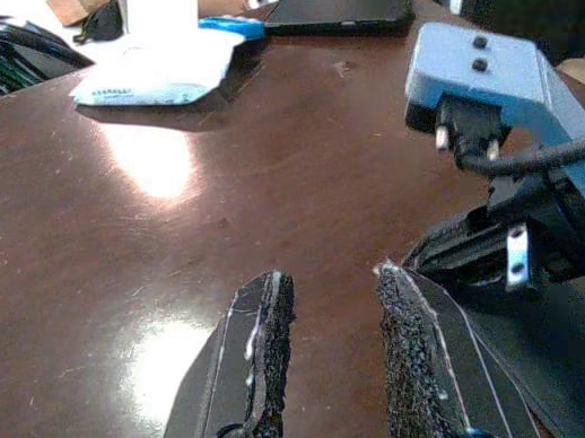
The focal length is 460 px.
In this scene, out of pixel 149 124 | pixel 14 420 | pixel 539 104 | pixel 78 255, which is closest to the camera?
pixel 539 104

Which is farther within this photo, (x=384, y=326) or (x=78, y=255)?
(x=78, y=255)

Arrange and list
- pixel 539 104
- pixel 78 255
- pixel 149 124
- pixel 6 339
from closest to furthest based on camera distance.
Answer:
pixel 539 104
pixel 6 339
pixel 78 255
pixel 149 124

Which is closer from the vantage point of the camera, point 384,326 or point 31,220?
point 384,326

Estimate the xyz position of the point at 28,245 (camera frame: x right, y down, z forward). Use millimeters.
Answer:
(-199, 20, 338)

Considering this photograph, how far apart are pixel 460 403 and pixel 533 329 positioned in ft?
0.635

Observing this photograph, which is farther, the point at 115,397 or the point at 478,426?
the point at 115,397

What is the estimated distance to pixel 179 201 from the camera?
347 millimetres

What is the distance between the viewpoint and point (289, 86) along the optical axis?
43.1cm

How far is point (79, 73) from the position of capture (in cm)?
51.9

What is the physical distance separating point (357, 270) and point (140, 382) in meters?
0.140

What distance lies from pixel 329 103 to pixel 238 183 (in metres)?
0.116

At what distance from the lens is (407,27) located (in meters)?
0.465

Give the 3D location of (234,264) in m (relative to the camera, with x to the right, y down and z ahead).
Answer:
(-0.038, 0.030, 0.297)

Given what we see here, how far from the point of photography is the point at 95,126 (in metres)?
0.439

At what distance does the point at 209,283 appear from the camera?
28.9cm

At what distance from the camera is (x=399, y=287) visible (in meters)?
0.099

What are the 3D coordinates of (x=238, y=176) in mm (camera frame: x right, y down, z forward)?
(-42, -33, 356)

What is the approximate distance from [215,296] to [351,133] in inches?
6.83

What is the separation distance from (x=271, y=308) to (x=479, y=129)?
4.28 inches

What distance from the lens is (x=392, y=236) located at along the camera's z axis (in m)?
0.291

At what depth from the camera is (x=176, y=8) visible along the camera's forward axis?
46.4 cm

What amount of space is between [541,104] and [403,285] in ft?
0.341
